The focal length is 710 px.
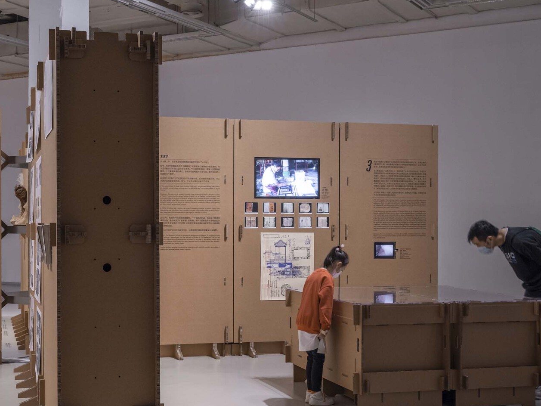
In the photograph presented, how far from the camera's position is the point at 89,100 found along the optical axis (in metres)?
4.51

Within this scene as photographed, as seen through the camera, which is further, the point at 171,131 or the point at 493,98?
the point at 493,98

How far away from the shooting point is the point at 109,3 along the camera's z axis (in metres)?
11.6

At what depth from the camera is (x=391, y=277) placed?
888cm

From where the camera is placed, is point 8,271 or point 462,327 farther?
point 8,271

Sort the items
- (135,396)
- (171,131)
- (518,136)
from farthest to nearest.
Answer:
(518,136) > (171,131) > (135,396)

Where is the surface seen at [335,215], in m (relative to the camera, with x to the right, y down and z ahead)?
(0.78, 0.16, 8.68)

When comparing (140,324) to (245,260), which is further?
(245,260)

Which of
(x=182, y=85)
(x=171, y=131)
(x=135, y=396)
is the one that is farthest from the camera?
(x=182, y=85)

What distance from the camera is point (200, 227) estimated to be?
8208 millimetres

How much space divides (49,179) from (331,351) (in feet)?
9.18

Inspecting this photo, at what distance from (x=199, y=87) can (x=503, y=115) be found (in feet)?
18.8

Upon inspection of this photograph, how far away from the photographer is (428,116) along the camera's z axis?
41.4 feet

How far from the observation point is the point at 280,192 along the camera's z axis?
851 cm

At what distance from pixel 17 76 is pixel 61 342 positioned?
13.3m

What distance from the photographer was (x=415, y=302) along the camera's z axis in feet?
19.0

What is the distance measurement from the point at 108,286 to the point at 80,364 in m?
0.52

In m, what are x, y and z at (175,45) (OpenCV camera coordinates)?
(-1.85, -3.05, 13.82)

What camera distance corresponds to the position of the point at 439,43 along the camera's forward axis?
12.5 metres

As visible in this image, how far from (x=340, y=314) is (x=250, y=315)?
264 cm

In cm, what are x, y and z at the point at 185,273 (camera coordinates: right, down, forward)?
(-98, 81, 812)

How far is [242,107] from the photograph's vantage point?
1370 centimetres

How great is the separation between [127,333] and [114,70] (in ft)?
5.57
